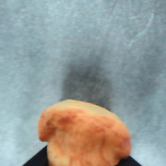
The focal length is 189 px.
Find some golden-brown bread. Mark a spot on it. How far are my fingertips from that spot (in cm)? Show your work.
Where the fingertips would meet: at (81, 145), depth ≈ 12.3 cm
Golden-brown bread: at (83, 143), depth ≈ 8.5 cm
Forward = object depth - fingertip depth = 8.5 - 12.3 = -3.8 cm
Right of the fingertips ≈ 0.1 cm
Down from the fingertips ≈ -1.0 cm
Straight-line distance = √(forward² + right² + down²) = √((-3.8)² + 0.1² + (-1.0)²) = 3.9 cm
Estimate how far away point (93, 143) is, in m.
0.09
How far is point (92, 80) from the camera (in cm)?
12.3
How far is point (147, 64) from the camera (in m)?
0.12
